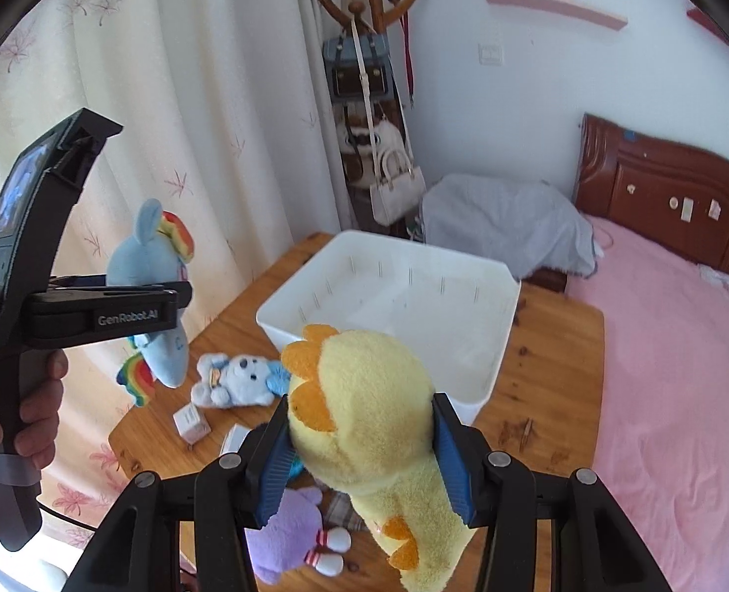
From the camera's viewpoint, the farther of the spot at (584, 251) and the spot at (554, 105) is the spot at (554, 105).
From where the picture was taken, the spot at (579, 365) is about 36.0 cm away.
The distance separating the spot at (584, 251) and the spot at (270, 436) is roughly 89.0 cm.
In camera coordinates, the spot at (509, 452) has a depth of 29.2 cm.
From where the picture was taken, the spot at (270, 436) is about 8.2 cm away.
A straight line from the spot at (419, 544) to the spot at (595, 286) would be 79.8 cm long.
Depth-wise, of the spot at (419, 544) and the spot at (595, 286), the nearer is the spot at (419, 544).
